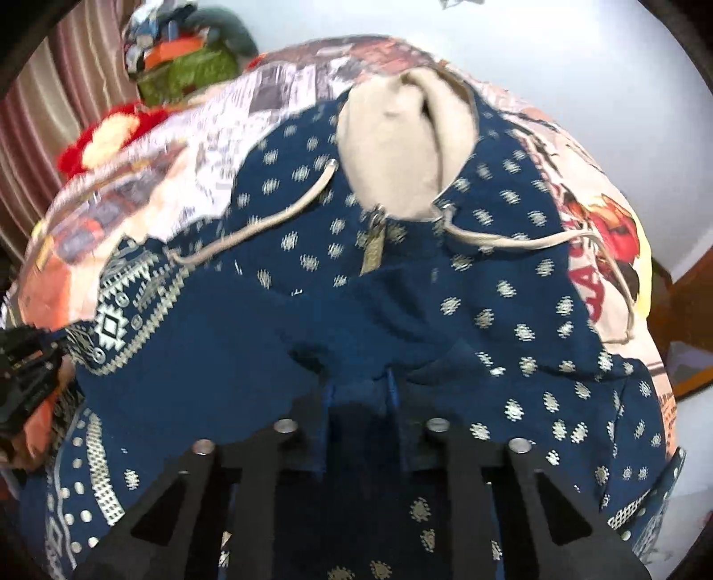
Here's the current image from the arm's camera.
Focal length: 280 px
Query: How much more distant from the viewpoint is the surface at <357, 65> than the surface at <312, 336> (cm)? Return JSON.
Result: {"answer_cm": 22}
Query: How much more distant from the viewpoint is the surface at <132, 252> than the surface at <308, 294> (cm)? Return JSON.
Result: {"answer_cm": 4}
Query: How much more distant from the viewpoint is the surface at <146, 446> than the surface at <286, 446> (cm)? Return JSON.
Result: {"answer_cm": 4}
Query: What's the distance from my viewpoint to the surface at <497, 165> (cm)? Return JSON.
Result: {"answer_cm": 15}
